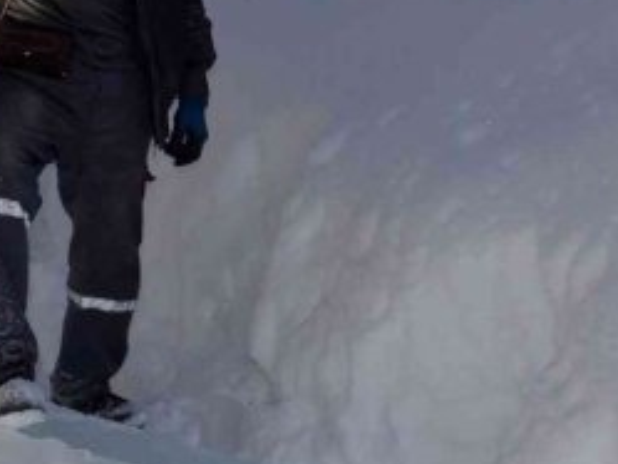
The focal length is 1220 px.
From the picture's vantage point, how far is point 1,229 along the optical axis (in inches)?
129

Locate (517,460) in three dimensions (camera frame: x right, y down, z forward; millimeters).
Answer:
(410, 449, 2406)

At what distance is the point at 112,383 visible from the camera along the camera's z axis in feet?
12.7

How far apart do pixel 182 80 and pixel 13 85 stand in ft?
1.68

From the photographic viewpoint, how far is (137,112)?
3531 millimetres

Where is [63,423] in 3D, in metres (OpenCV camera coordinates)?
(-0.62, 0.48, 3.08)

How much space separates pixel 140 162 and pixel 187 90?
0.27 meters

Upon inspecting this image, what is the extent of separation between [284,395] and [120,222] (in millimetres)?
712

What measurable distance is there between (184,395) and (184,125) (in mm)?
808

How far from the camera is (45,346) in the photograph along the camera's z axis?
13.6 ft

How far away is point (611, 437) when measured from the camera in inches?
88.4

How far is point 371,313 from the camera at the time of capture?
10.2ft

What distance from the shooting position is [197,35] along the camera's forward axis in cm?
361

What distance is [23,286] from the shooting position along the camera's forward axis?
130 inches

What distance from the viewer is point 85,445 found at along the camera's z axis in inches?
116

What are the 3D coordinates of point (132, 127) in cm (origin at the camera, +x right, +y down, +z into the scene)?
(-51, -30, 352)
